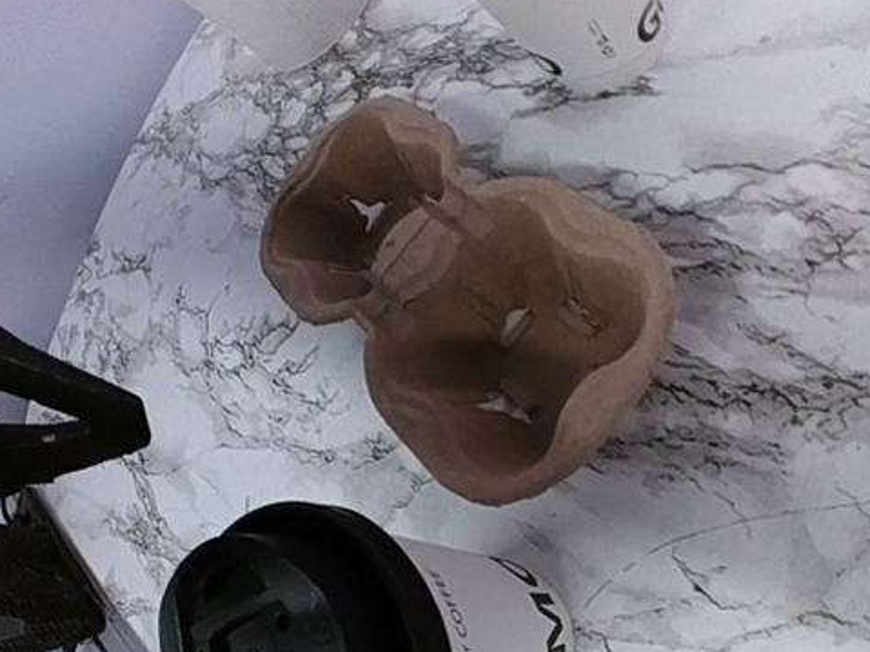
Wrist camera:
the brown pulp cup carrier physical width:
0.10 m.
the brown pulp cup carrier distance from viewpoint:
0.25 m.
